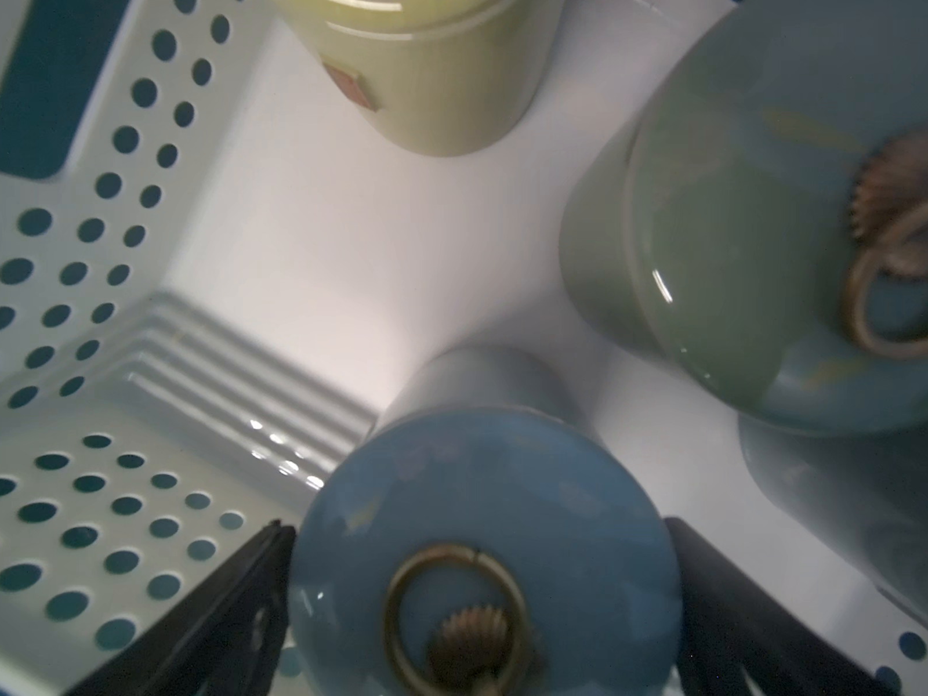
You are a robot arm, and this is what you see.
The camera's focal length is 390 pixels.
Depth aside, aligning with the green canister @ <437, 66> needs a move of 1 cm to the left and 10 cm up.
The along-axis distance from the fingertips to the green canister @ <437, 66> works out to 4 cm.
From the end effector fingertips to the pale blue tea canister @ <486, 566> it is 3 cm.
